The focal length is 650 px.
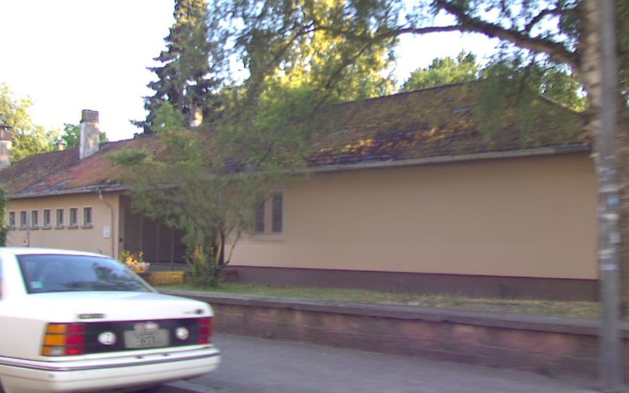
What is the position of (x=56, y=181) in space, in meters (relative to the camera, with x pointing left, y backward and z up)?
(11.60, -28.73, 0.66)

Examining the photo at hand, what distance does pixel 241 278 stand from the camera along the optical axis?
20.3 metres

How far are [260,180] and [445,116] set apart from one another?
18.0ft

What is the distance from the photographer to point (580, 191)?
14101 mm

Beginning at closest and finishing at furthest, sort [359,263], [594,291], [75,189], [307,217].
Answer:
[594,291] < [359,263] < [307,217] < [75,189]

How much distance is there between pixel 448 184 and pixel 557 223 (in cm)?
277

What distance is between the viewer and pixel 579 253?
14.0 metres

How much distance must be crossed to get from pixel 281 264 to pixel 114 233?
8.68 meters

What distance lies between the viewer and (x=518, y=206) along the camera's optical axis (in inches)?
588

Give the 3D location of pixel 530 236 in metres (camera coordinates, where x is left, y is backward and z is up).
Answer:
(-4.82, -14.69, -0.86)

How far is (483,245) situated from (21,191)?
73.4ft

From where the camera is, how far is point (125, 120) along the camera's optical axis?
4309 centimetres

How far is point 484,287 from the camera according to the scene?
15348 mm

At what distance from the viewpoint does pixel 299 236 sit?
61.9ft

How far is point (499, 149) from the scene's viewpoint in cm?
1477

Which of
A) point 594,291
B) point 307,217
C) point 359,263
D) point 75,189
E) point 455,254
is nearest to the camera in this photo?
point 594,291

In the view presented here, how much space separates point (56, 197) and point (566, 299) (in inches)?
845

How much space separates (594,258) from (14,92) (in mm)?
60950

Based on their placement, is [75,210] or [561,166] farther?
[75,210]

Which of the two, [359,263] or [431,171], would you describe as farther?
[359,263]

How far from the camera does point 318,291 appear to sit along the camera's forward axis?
1594 centimetres

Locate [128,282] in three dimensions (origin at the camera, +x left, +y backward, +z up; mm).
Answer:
(1674, -5769, -762)

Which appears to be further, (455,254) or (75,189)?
(75,189)
